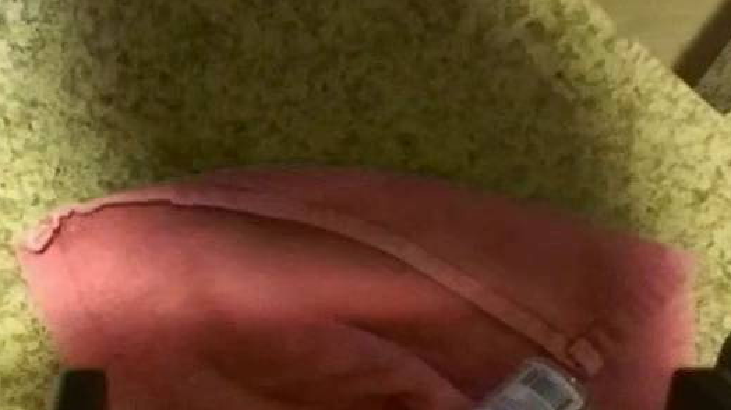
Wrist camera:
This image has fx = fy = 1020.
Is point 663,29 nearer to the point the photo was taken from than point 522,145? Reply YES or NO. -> NO.
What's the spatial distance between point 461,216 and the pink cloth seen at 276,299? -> ~78 millimetres.
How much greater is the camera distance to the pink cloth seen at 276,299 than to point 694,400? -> ~230 millimetres.
